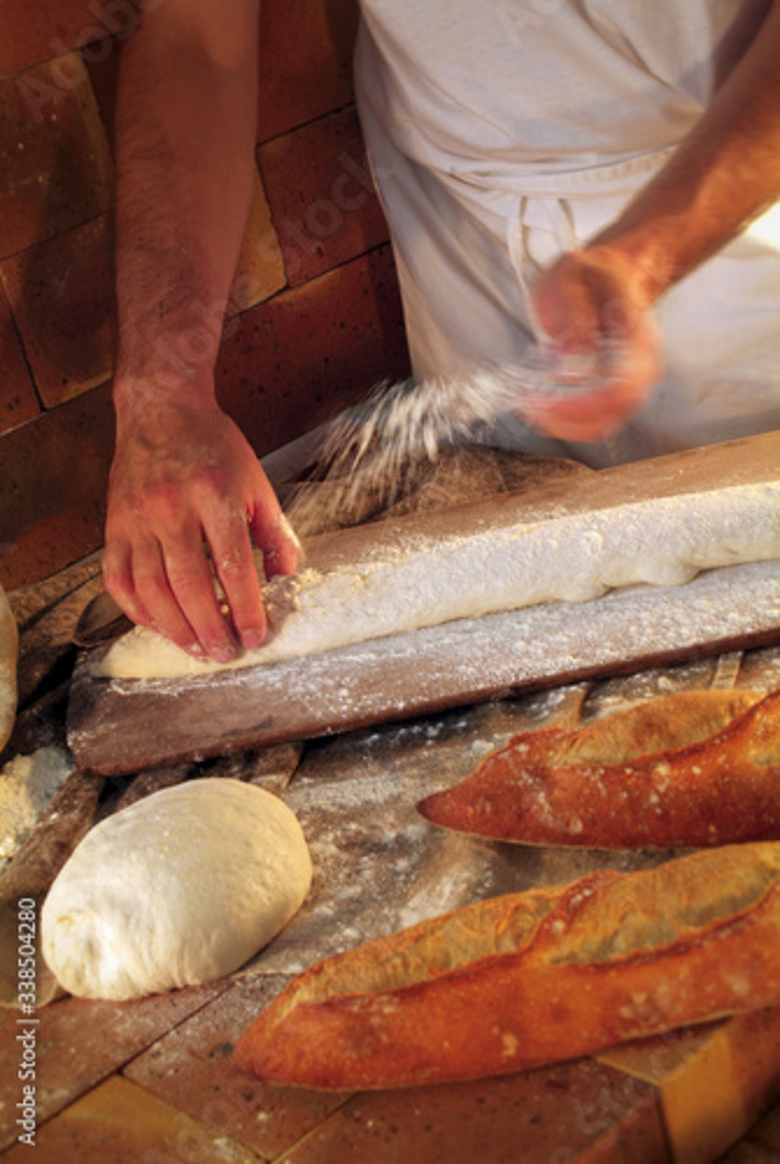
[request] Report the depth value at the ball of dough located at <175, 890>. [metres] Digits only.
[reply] 1.029
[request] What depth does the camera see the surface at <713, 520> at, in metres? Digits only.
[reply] 1.235
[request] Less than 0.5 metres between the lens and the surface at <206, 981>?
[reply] No.
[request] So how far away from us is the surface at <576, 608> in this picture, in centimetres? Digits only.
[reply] 123.7
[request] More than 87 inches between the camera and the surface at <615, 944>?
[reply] No.
